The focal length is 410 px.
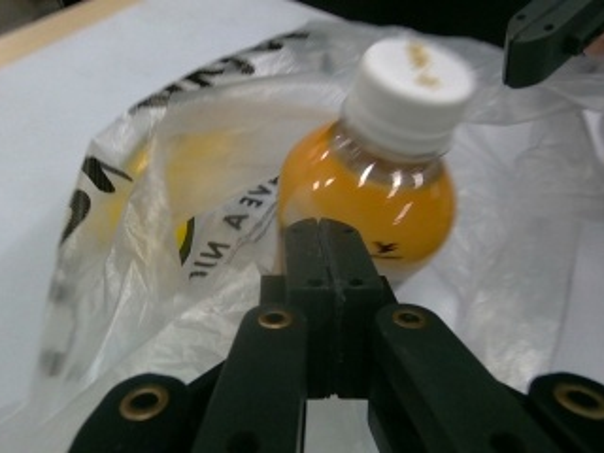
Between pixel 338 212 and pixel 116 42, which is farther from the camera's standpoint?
pixel 116 42

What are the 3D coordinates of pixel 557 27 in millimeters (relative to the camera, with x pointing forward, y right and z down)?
(151, 91, -71)

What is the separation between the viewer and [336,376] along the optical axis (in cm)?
8.0

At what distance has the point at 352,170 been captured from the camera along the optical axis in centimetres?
11.9

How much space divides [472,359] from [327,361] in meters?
0.027

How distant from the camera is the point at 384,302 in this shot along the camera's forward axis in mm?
81

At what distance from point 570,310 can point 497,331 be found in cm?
6.1

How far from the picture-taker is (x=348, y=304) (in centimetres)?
7.8

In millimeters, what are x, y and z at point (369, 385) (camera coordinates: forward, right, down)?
(78, 13, 30)

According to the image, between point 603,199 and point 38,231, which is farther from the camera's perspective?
point 603,199

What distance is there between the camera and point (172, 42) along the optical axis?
38.1 centimetres

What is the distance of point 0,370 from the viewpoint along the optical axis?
0.603 ft

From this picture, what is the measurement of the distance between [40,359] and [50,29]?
0.314 meters

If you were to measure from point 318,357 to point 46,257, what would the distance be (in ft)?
0.677

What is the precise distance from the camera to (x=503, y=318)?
0.851 ft

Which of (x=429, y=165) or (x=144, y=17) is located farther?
(x=144, y=17)

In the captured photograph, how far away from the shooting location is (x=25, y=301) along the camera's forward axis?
0.206 meters
